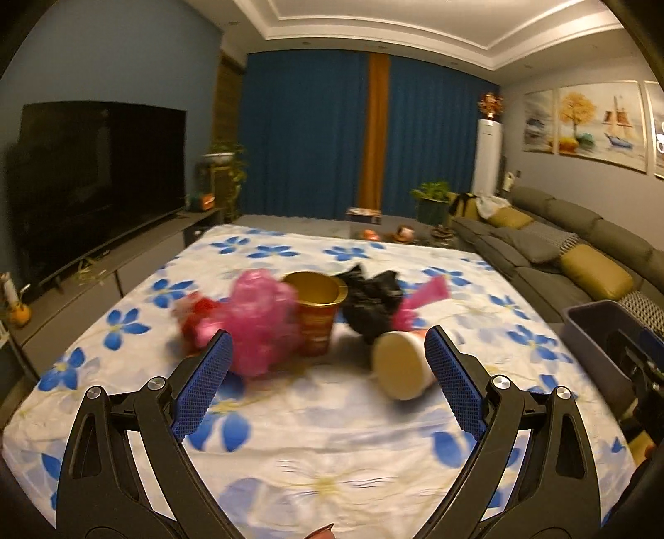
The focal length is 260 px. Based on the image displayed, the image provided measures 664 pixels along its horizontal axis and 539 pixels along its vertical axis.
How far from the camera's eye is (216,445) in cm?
16.1

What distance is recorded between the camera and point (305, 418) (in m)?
0.20

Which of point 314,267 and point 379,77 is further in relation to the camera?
point 379,77

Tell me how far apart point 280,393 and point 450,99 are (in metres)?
3.78

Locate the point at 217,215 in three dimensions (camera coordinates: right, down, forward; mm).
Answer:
(-991, -431, 2076)

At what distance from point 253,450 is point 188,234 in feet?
5.83

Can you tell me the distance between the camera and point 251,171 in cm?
318.3

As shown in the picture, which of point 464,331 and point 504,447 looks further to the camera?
point 464,331

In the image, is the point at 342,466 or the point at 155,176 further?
the point at 155,176

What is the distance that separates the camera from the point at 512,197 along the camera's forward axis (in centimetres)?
232.3

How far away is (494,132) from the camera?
2.43 meters

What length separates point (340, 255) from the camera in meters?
0.58

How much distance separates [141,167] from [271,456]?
1.77 metres

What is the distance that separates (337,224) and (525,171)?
258.0 centimetres

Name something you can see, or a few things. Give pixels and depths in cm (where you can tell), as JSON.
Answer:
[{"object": "large television", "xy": [96, 183]}, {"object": "flowered tablecloth", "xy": [332, 456], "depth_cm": 16.7}, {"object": "pink crumpled bag", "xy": [259, 324], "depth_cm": 22.1}, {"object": "black crumpled bag", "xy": [372, 303], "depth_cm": 27.8}]

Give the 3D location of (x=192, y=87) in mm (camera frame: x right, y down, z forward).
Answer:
(-1268, -1644, 1659)

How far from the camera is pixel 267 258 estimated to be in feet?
1.74

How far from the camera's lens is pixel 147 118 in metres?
1.12
